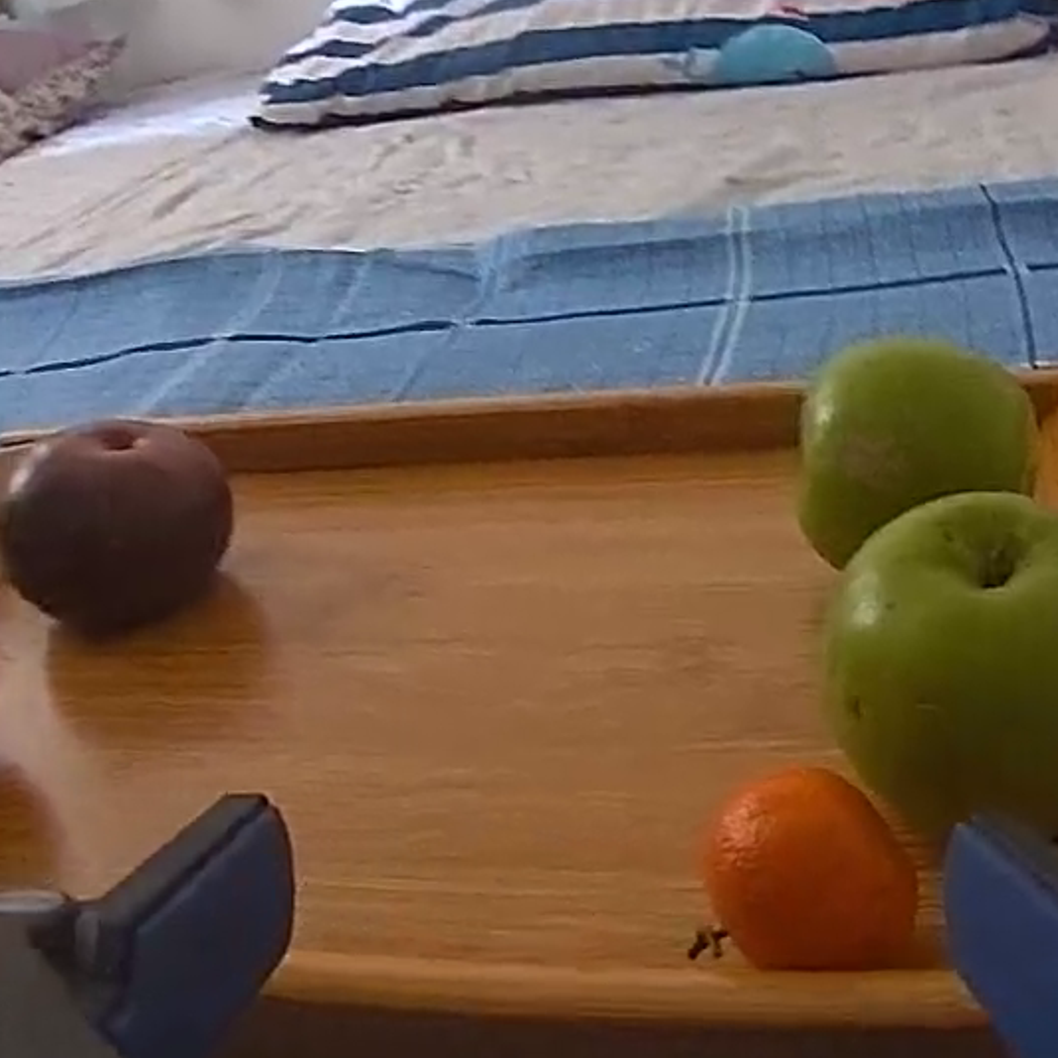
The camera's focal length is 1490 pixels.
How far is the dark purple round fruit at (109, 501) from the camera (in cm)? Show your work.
Actual size: about 5.5 cm
Endpoints: (91, 427), (140, 625)
Size in the image = sqrt((140 - 91)^2 + (625 - 427)^2) = 204 px
Depth = focal length * actual size / size in the image = 1490 * 5.5 / 204 = 40.2 cm
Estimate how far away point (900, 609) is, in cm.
24.2
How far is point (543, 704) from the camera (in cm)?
32.3
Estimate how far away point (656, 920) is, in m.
0.253
